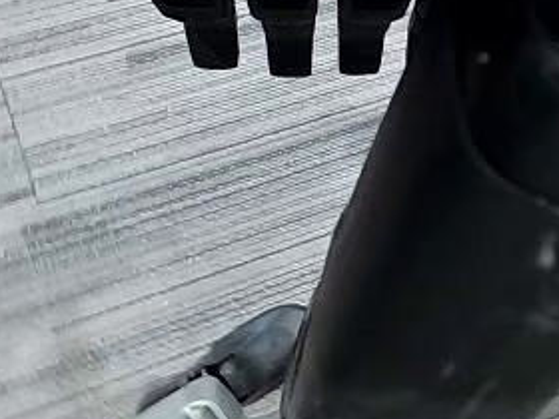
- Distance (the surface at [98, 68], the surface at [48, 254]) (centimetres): 19.2
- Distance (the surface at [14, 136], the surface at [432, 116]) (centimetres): 63.3
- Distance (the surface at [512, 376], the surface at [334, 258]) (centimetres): 2.7
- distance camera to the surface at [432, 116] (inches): 2.4
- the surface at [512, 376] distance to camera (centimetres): 7.0
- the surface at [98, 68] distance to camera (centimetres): 63.5
